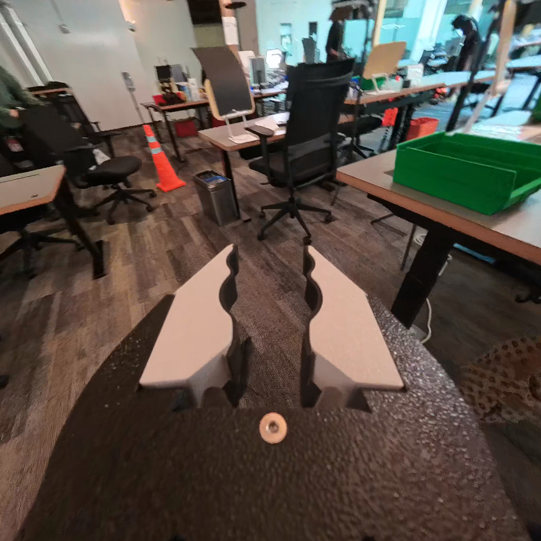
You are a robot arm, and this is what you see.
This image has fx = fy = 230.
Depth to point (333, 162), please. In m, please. Approximately 1.66m
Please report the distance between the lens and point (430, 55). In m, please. Approximately 4.64m
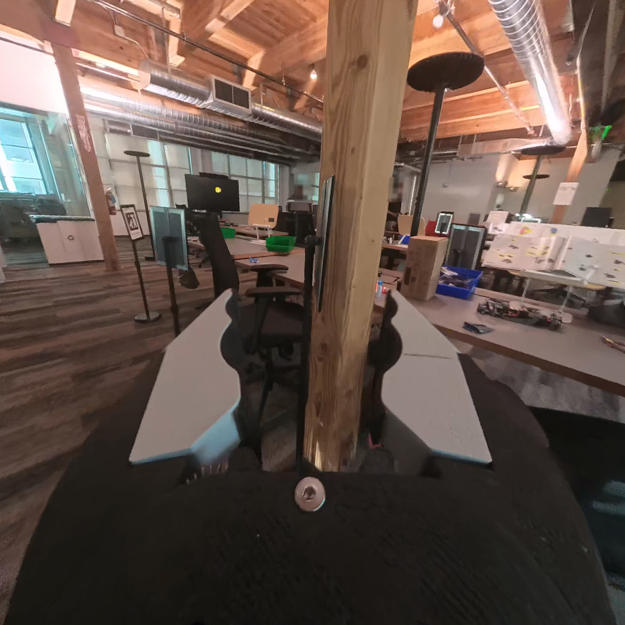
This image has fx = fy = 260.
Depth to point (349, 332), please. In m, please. Approximately 0.93m
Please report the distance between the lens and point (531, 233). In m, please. Approximately 1.25m
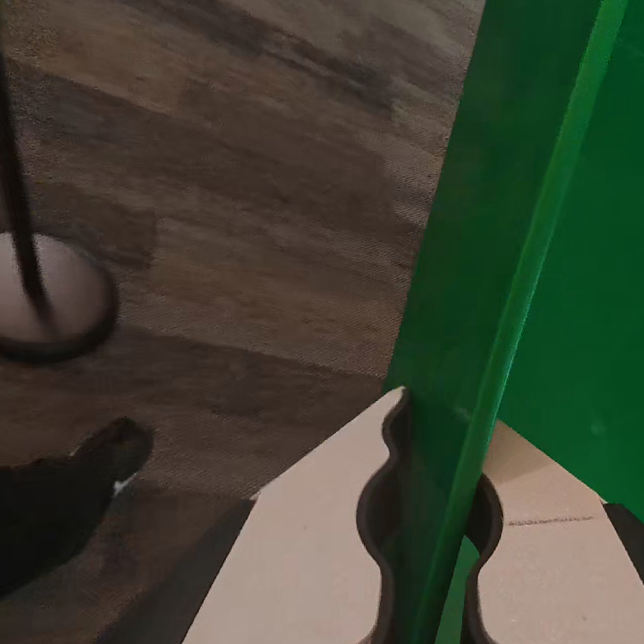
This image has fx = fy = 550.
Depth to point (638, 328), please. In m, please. Approximately 0.20m
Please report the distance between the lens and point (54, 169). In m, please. Approximately 1.26m
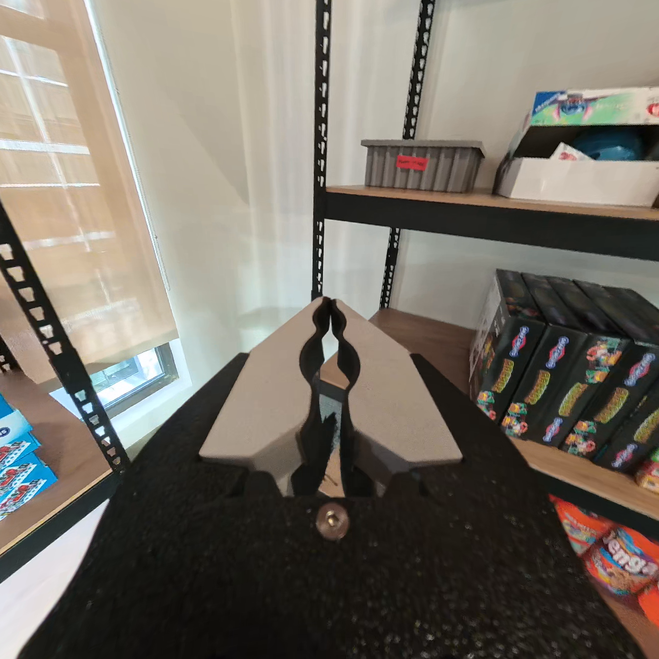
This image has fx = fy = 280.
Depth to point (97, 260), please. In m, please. Approximately 0.95m
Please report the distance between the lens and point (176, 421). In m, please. Approximately 0.07m
